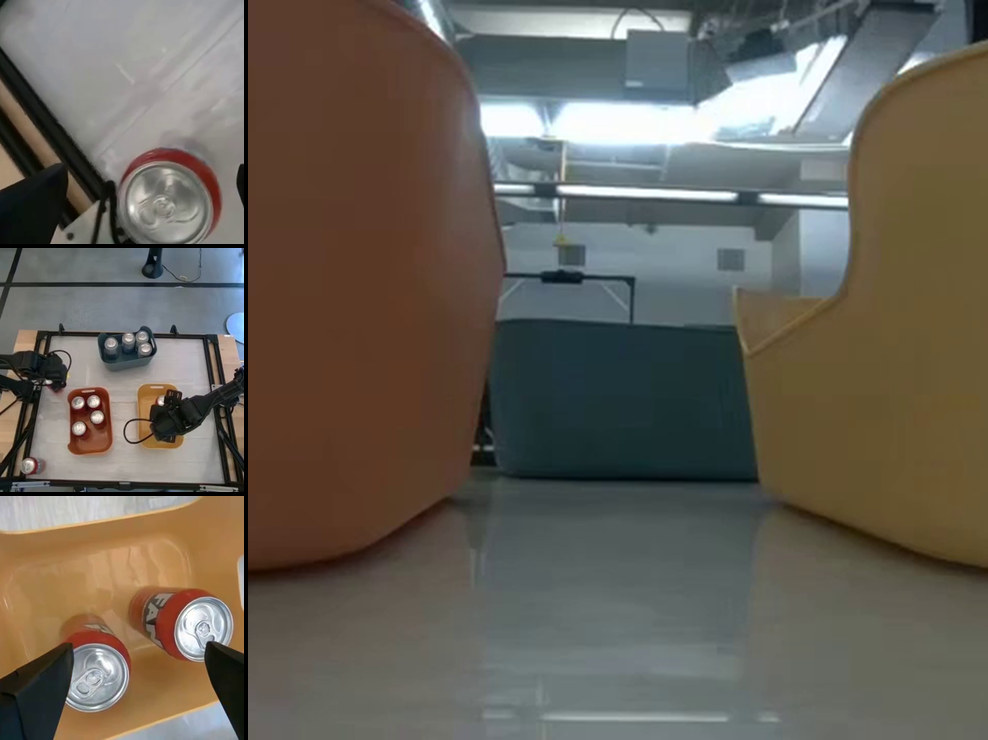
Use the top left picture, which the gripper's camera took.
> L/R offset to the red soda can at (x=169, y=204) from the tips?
Right: 1.8 cm
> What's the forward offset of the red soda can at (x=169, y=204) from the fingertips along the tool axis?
2.5 cm
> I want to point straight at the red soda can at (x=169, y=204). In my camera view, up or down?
Down
